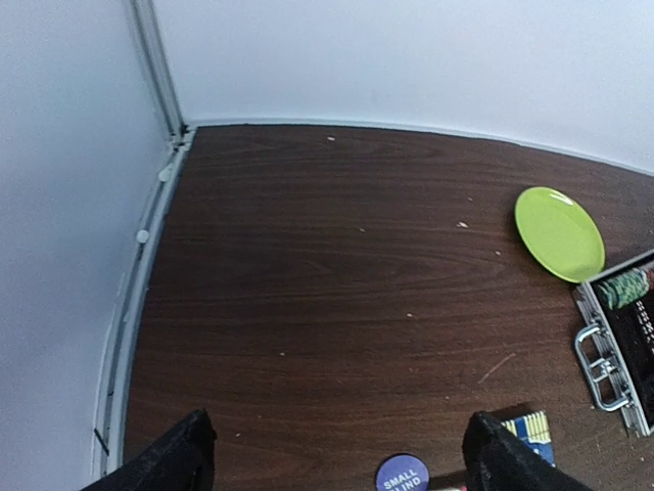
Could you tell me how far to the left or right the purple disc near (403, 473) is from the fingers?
5.6 cm to the right.

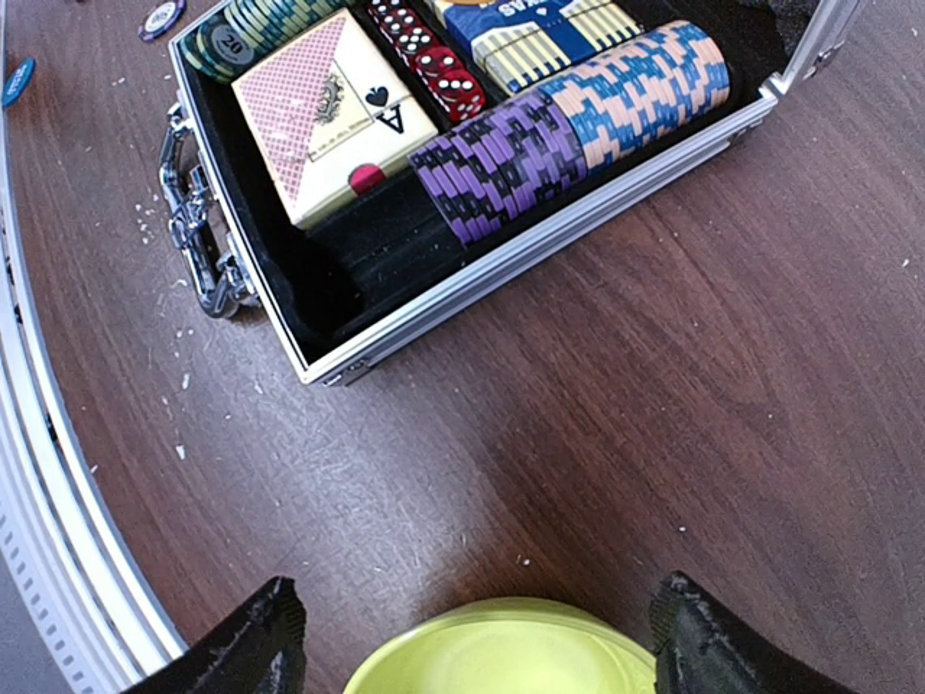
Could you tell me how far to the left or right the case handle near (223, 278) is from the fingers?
9.8 cm to the left.

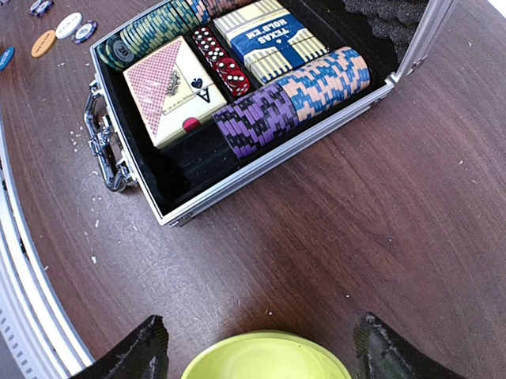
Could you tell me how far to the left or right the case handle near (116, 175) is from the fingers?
11.4 cm to the left.

